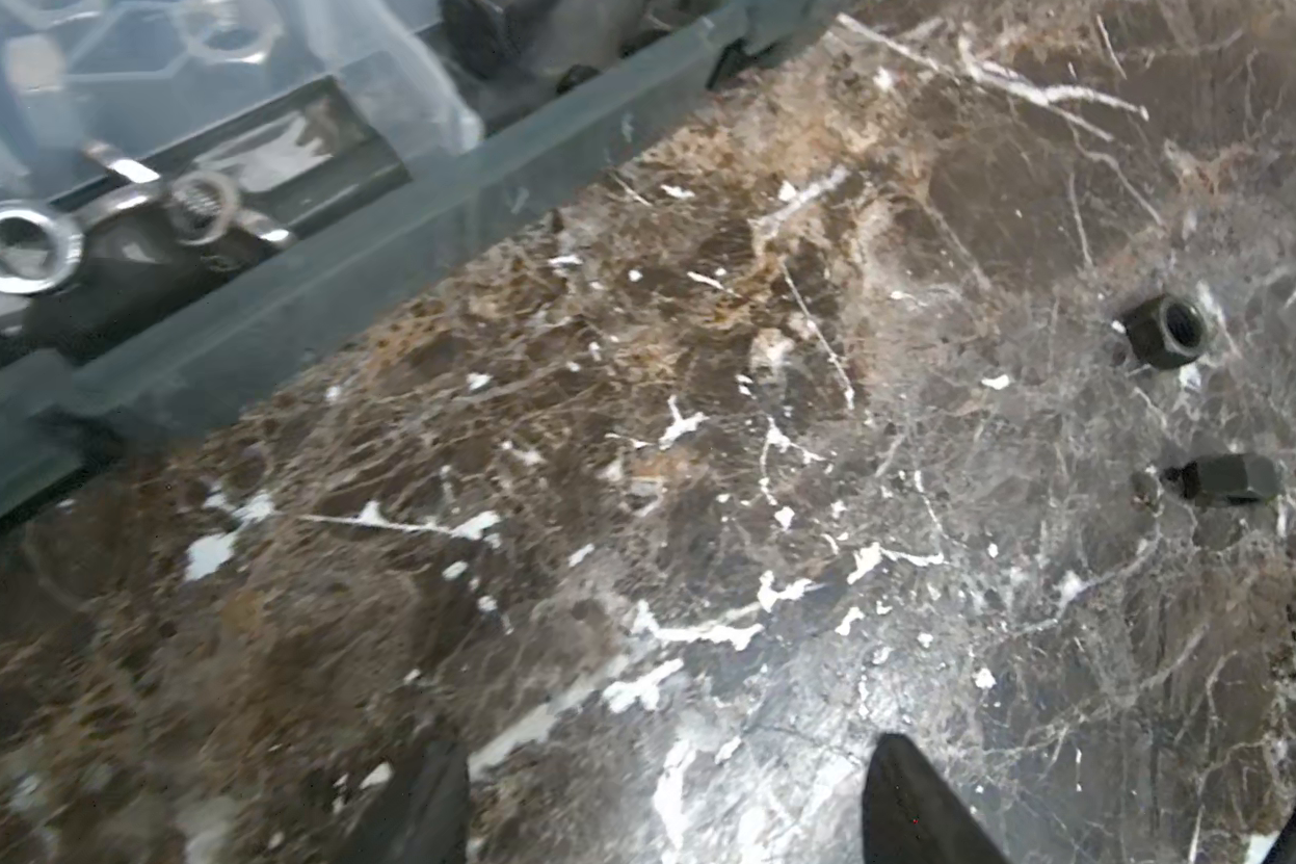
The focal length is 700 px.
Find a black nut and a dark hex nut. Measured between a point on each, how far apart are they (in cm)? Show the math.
Black nut: at (1165, 326), depth ≈ 22.9 cm
Dark hex nut: at (1221, 478), depth ≈ 21.4 cm
Gap across the image ≈ 4.5 cm
Depth gap = 22.9 - 21.4 = 1.5 cm
Distance = sqrt(gap across the image^2 + depth gap^2) = sqrt(4.5^2 + 1.5^2) = 4.7 cm
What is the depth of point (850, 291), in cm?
21.5
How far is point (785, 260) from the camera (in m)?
0.212
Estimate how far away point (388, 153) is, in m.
0.180
